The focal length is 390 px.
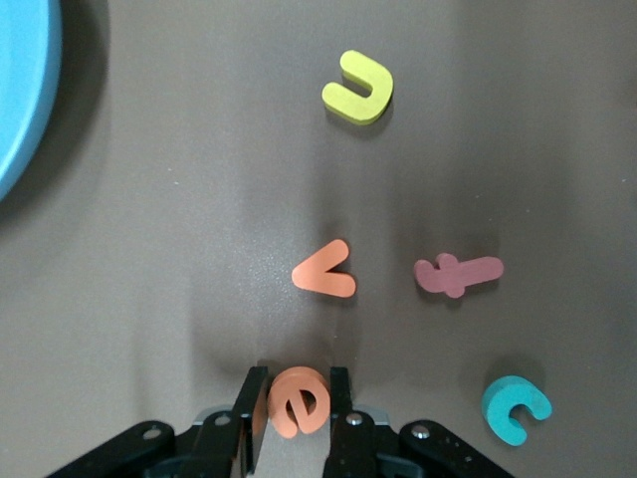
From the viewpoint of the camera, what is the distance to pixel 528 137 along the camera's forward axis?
0.500ft

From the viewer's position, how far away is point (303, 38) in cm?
15.7

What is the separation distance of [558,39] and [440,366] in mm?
139

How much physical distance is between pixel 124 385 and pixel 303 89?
147 mm

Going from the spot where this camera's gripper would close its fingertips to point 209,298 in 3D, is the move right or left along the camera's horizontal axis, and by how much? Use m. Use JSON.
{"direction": "left", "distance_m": 0.037}

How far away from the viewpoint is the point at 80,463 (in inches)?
3.80

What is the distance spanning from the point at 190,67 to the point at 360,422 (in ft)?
0.493

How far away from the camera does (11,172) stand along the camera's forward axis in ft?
0.457

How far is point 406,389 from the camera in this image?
6.23 inches

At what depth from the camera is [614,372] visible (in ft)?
0.502

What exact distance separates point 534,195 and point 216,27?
147 millimetres

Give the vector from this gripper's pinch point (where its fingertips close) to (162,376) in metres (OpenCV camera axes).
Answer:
(-0.058, -0.005, 0.000)

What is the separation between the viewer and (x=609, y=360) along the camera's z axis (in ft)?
0.501

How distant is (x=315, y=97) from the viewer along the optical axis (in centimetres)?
15.7

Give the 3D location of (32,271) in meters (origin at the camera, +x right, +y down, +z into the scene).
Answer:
(-0.126, 0.012, 0.166)

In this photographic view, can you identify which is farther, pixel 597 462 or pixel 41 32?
pixel 597 462

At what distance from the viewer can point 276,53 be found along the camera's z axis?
0.158 m

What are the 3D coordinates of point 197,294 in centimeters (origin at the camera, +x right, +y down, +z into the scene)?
(-5.2, 2.1, 16.2)

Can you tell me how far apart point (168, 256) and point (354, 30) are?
121 millimetres

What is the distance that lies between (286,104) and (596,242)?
0.136 metres

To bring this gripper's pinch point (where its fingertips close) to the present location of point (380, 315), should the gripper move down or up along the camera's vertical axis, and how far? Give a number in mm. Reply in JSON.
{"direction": "up", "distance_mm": 33}

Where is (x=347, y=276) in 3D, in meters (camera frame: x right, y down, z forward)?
(0.010, 0.013, 0.152)

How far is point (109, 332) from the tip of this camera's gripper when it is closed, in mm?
84
